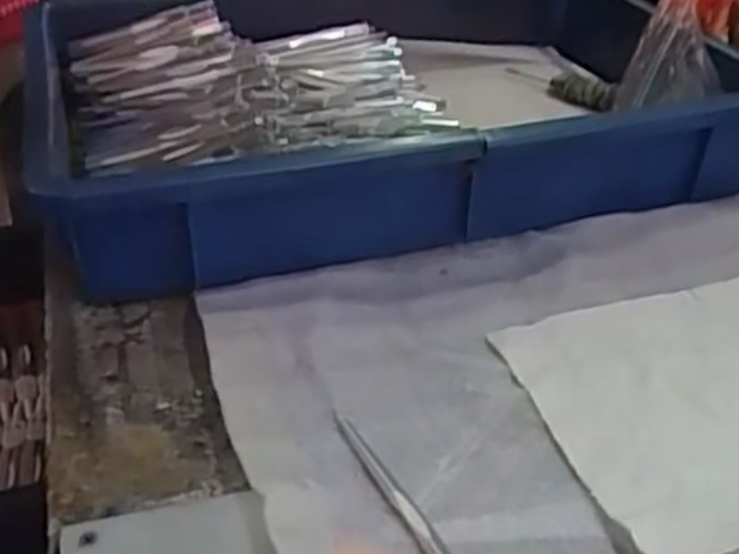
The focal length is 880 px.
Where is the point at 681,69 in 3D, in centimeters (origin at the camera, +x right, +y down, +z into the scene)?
(19.0, -12.6, 52.6)

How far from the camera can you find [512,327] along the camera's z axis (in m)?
0.43

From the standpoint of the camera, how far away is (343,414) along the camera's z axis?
0.39 m

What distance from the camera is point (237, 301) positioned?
1.431 feet

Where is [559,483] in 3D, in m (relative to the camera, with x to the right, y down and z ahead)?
(0.076, 0.082, 0.353)

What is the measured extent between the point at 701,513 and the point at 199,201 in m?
0.25

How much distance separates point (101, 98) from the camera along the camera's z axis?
0.58 meters

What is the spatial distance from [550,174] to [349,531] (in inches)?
9.22

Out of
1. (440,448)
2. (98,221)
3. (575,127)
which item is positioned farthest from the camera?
(575,127)

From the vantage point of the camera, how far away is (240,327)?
41.8 centimetres

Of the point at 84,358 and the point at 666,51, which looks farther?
the point at 666,51

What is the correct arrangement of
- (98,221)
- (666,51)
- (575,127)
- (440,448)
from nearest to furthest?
(440,448) → (98,221) → (575,127) → (666,51)

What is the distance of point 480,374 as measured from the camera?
0.40 metres

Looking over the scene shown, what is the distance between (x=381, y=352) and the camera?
1.356ft

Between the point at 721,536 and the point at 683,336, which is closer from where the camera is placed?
the point at 721,536

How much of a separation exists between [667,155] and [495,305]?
0.449ft

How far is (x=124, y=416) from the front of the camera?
387 mm

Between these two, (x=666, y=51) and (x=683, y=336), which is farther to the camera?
(x=666, y=51)

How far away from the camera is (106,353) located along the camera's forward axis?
0.42 meters

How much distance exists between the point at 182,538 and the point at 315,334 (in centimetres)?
12.1

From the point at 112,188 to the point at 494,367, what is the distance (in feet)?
0.63

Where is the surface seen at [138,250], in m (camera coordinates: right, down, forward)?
(-0.110, -0.013, 0.426)

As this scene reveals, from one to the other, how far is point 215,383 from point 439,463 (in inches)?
4.15
